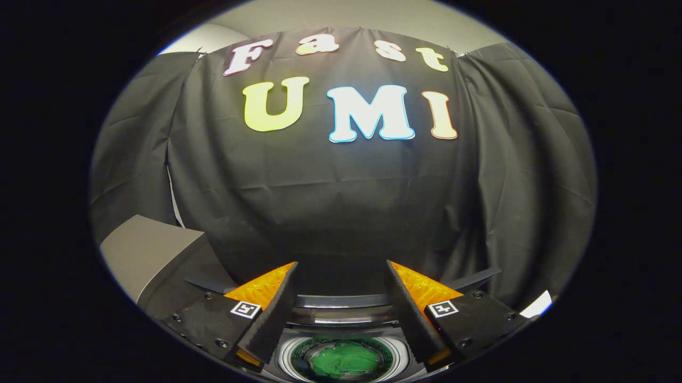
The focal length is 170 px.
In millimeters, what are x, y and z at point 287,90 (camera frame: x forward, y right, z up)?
(628, -270, 582)

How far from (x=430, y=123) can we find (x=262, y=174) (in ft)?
2.659

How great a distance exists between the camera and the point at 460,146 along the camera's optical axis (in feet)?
2.324

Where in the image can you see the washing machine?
(341, 314)

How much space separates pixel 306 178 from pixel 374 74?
661 millimetres

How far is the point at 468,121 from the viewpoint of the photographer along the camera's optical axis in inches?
25.56

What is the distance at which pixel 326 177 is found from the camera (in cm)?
71.0

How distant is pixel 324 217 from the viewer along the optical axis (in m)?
0.747

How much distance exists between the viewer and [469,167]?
2.282 ft

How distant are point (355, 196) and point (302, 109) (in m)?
0.502

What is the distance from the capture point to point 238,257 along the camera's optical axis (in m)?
0.771

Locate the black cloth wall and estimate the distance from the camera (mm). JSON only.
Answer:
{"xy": [341, 202], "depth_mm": 736}

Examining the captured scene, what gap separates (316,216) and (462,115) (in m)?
0.951

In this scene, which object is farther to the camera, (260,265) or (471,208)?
(260,265)

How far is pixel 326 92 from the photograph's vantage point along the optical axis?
0.640m

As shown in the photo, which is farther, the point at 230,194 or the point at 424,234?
the point at 424,234

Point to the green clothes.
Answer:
(344,359)

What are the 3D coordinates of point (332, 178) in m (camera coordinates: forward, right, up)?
(0.712, -0.054, 0.097)

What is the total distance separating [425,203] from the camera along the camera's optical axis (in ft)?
2.557

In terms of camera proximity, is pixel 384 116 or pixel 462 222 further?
pixel 462 222

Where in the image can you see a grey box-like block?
(143, 250)
